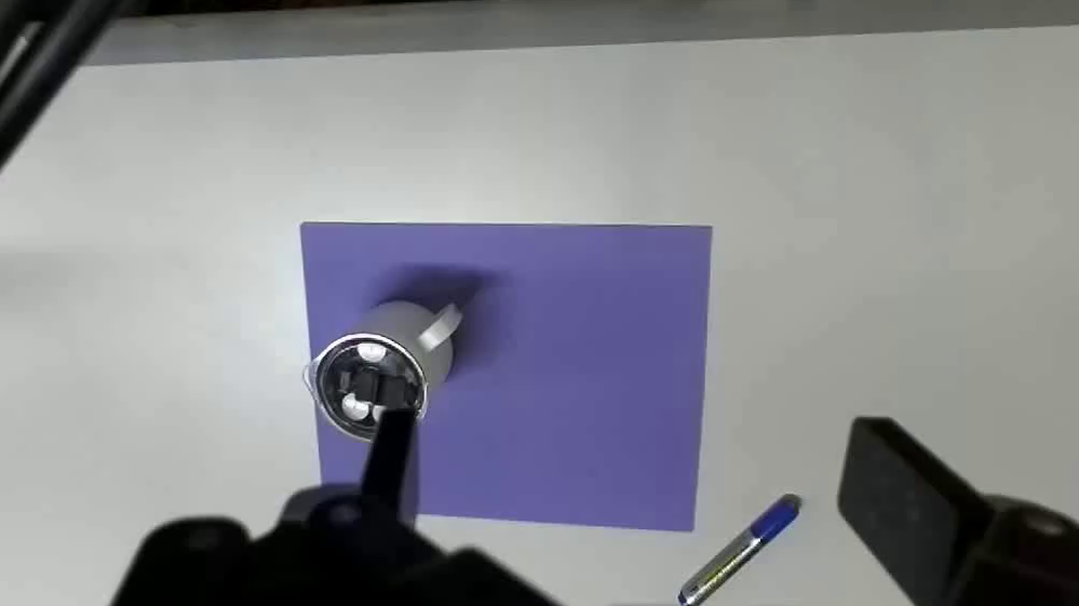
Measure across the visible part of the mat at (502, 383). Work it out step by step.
Actual size ≈ 26.0 cm
Edge pixels: (500, 518), (506, 223)
Apparent size = √((506 - 500)² + (518 - 223)²) = 295 px
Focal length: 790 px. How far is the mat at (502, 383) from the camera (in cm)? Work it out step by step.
Depth = focal length × actual size / apparent size = 790 × 26.0 / 295 = 69.6 cm
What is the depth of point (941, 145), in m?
0.559
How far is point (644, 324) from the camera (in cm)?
63.1
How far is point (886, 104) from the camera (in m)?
0.556
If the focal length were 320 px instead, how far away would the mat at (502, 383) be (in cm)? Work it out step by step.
Depth = focal length × actual size / apparent size = 320 × 26.0 / 295 = 28.2 cm
